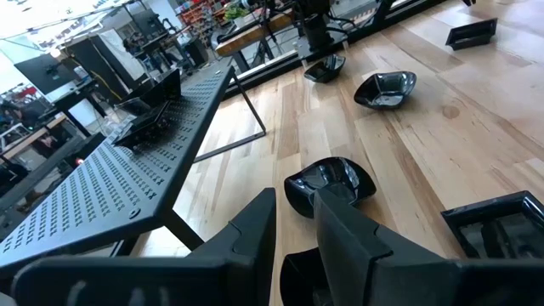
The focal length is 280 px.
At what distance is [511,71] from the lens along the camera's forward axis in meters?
0.347

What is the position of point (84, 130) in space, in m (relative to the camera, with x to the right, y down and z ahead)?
(-2.421, -0.323, 3.481)

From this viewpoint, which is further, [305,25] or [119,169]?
[305,25]

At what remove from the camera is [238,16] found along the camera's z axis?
217.5 cm

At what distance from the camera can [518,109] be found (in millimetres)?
296

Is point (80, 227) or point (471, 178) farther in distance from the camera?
point (471, 178)

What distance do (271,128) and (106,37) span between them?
405.3 cm

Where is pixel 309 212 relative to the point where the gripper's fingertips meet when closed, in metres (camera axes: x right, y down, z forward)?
(0.026, 0.040, 0.174)

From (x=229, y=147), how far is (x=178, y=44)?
13.356 ft

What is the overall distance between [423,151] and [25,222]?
0.441 meters

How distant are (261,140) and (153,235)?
0.781 feet

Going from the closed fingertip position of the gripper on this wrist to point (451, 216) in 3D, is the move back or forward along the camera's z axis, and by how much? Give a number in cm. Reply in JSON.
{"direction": "forward", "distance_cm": 11.5}

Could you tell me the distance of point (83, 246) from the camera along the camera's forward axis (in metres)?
0.203

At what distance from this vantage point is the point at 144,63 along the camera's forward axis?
387.2 centimetres

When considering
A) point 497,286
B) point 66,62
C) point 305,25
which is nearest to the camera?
point 497,286

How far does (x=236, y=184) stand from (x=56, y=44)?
4.445 meters

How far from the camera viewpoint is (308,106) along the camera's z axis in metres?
0.528

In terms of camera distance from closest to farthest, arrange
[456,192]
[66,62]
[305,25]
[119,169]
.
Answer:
[456,192] < [119,169] < [305,25] < [66,62]

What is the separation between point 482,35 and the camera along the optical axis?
1.379ft

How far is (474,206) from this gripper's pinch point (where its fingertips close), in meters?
0.192

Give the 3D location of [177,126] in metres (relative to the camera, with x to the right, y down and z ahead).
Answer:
(-0.111, -0.034, 0.314)

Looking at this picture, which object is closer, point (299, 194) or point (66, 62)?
point (299, 194)

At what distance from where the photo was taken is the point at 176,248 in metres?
0.375

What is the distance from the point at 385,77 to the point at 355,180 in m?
0.226

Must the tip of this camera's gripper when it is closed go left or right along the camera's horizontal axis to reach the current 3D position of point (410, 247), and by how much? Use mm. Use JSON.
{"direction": "right", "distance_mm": 22}

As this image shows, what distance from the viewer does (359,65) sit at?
22.47 inches

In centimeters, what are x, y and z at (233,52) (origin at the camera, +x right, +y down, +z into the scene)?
(-28.6, -72.3, 191.8)
